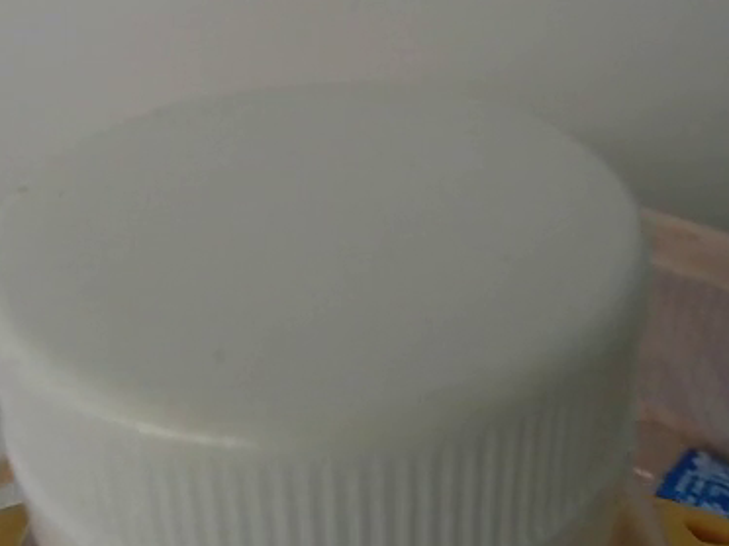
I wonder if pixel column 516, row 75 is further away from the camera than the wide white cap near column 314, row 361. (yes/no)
Yes
